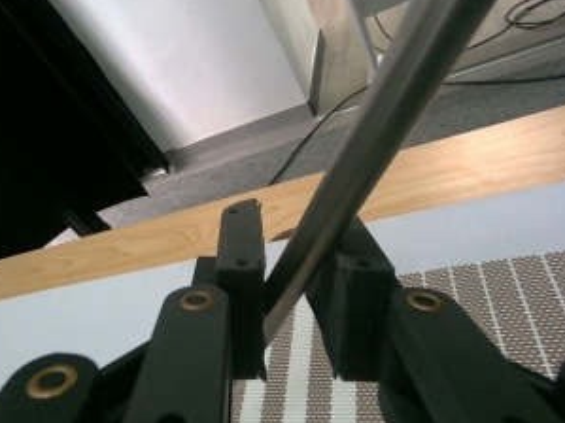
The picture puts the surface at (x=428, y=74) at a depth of 0.06 m.
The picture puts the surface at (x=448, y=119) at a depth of 1.36 m.
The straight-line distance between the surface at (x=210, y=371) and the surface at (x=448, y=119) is 1.45 m.
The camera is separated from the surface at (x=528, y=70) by 1.37 m.
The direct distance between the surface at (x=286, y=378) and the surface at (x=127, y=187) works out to 1.38 m.
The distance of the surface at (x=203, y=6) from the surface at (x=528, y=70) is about 1.13 m.
